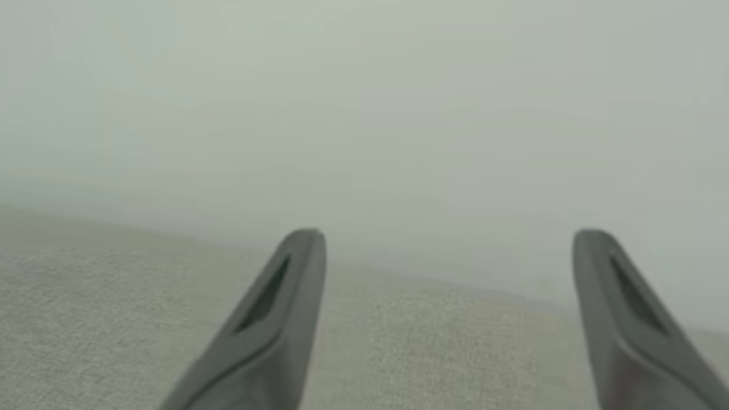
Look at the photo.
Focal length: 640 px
<question>What is the depth value of point (431, 75)?
A: 42.3 centimetres
B: 62.4 centimetres</question>
<answer>B</answer>
<question>What is the depth value of point (634, 332)?
A: 33.9 centimetres
B: 16.6 centimetres
C: 4.0 centimetres
D: 8.1 centimetres</question>
<answer>D</answer>
<question>What is the depth value of point (189, 213)?
A: 186.4 centimetres
B: 78.2 centimetres
C: 50.6 centimetres
D: 120.7 centimetres</question>
<answer>B</answer>
